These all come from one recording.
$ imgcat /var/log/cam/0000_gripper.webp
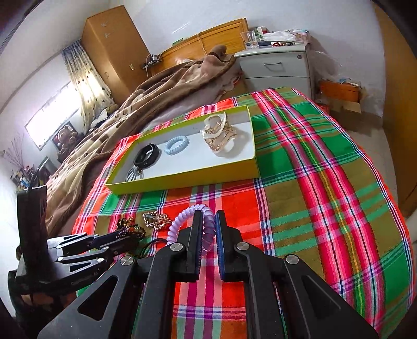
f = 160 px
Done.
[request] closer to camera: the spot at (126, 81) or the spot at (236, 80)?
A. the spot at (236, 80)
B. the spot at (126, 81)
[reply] A
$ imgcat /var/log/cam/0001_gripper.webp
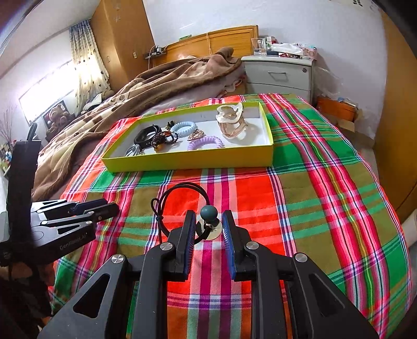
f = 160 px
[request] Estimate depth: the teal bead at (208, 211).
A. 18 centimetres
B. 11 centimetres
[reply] B
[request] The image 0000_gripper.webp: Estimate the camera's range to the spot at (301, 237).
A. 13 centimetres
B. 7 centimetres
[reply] A
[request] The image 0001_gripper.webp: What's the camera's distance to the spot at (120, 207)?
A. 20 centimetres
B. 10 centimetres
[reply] A
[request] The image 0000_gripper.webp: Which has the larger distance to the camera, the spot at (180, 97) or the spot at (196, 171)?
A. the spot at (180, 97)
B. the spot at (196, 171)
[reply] A
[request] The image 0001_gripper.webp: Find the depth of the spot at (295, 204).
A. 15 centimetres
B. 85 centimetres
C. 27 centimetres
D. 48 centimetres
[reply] A
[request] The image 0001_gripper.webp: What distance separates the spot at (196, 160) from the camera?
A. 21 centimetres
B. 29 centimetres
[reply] A
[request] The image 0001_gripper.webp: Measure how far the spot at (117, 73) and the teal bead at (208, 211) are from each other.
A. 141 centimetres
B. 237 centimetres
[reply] B
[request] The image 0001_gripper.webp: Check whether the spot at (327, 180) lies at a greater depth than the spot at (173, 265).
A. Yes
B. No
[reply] A
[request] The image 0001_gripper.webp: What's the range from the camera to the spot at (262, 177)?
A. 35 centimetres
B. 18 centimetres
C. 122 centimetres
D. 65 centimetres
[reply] B
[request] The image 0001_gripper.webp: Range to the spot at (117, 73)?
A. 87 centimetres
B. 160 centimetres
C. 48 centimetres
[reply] B
